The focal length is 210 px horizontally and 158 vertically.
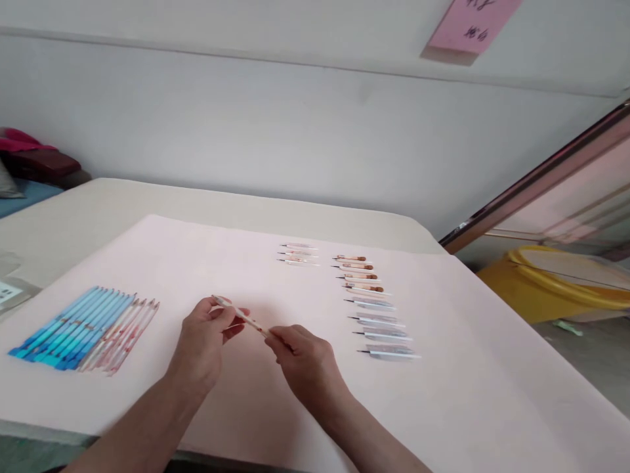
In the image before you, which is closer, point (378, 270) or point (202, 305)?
point (202, 305)

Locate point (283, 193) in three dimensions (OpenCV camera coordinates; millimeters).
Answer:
(-122, -221, 791)

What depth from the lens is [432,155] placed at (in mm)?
831

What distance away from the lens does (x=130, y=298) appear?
0.306 meters

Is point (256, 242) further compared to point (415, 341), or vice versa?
point (256, 242)

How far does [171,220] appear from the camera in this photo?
1.712 feet

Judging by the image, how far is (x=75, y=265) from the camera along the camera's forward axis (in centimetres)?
31.3

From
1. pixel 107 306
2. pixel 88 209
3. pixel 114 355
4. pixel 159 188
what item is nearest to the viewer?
pixel 114 355

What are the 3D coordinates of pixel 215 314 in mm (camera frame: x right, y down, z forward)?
(-141, 151, 272)

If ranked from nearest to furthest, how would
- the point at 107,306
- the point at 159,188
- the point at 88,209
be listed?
the point at 107,306 < the point at 88,209 < the point at 159,188

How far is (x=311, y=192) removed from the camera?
80.5 cm

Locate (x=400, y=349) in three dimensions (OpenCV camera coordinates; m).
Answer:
(0.139, 0.262, 0.427)

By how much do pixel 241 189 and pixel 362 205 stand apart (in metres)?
0.461

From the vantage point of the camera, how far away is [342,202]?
839mm

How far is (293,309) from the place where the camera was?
16.60 inches

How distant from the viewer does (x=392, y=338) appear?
439 millimetres

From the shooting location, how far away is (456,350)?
466mm

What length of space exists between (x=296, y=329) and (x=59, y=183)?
0.978 meters

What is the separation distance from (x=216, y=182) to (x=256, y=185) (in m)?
0.154

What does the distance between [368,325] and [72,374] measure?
488 mm

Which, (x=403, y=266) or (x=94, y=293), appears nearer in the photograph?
(x=94, y=293)

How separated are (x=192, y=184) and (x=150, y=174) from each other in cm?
17.0

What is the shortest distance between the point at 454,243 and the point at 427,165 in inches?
21.08
